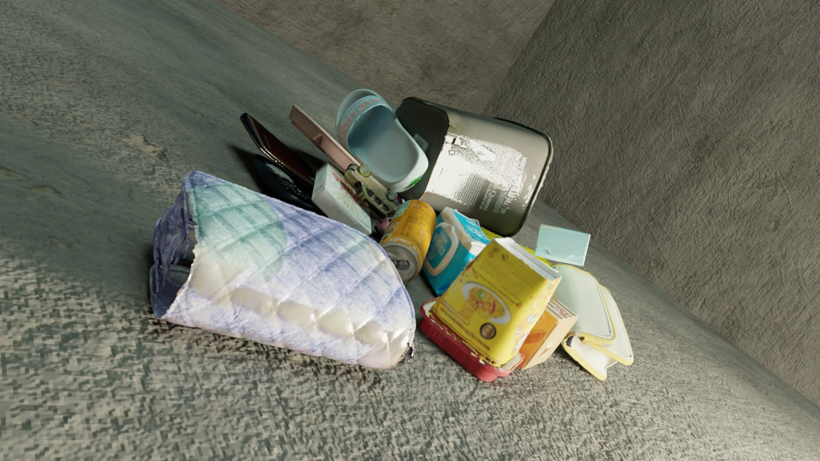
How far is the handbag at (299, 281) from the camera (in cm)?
45.7
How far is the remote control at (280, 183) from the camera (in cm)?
73.1
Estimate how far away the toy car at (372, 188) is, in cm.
80.5
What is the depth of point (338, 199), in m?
0.79
